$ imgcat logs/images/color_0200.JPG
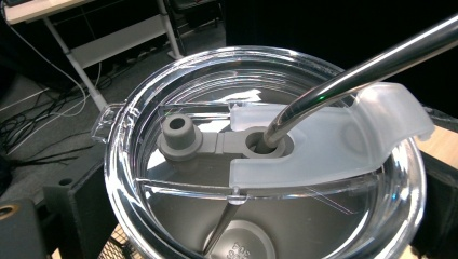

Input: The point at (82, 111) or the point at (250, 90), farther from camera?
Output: The point at (82, 111).
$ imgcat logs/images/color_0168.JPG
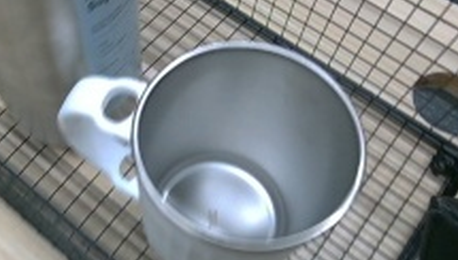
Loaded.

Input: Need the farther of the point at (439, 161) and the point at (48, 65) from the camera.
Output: The point at (439, 161).
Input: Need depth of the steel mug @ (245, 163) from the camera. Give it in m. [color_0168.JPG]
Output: 0.24 meters.
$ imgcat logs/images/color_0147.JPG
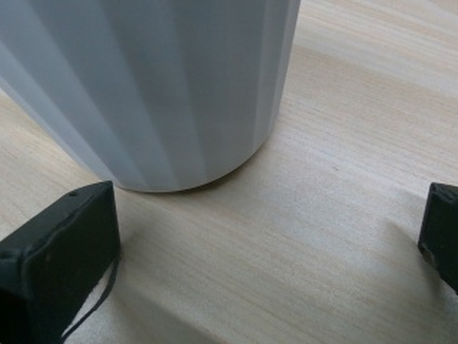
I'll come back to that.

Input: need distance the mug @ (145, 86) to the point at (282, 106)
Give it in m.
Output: 0.08 meters.
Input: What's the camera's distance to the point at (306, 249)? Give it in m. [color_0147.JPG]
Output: 0.10 meters.
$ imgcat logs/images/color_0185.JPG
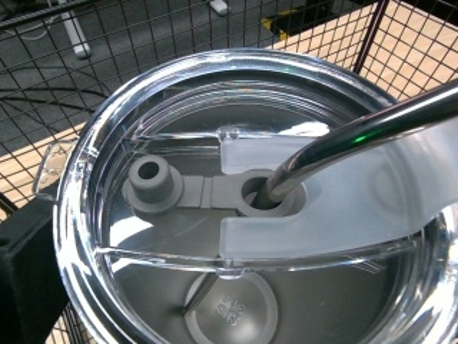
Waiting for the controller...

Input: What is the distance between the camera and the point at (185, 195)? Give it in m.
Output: 0.09 meters.
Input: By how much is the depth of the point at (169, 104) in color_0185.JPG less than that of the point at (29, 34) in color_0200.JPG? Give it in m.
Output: 1.42 meters.
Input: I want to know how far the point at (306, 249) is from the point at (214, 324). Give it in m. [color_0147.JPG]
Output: 0.04 meters.
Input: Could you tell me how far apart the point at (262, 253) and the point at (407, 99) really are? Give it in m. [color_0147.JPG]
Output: 0.09 meters.
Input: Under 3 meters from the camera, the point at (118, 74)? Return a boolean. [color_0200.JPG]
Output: True
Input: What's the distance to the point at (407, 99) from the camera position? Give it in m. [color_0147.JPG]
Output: 0.12 meters.
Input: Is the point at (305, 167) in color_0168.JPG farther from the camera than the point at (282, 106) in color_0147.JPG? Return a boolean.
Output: True
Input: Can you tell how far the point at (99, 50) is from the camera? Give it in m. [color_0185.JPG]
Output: 1.47 meters.
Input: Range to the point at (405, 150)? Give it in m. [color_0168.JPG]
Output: 0.32 meters.
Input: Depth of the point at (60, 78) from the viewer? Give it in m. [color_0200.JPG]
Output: 1.78 meters.
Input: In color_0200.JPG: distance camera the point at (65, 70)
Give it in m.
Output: 1.76 meters.
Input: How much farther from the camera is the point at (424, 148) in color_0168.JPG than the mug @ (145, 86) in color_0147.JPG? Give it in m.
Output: 0.26 meters.
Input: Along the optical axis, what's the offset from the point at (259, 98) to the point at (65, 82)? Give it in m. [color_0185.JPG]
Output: 1.22 meters.
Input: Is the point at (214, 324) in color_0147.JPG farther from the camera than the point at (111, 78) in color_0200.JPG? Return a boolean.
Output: False
